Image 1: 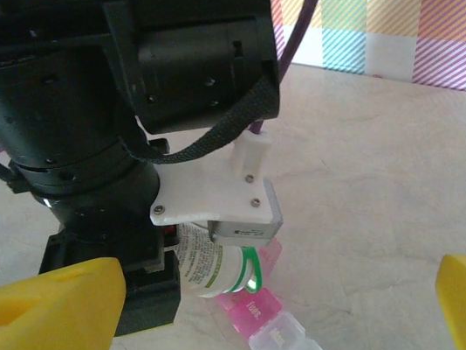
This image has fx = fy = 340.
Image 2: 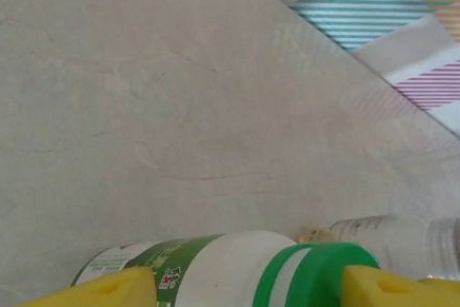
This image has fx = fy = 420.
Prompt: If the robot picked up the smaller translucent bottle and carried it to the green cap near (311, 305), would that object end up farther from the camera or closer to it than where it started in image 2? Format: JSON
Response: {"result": "closer"}

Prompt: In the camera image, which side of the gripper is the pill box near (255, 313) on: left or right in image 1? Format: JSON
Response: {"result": "left"}

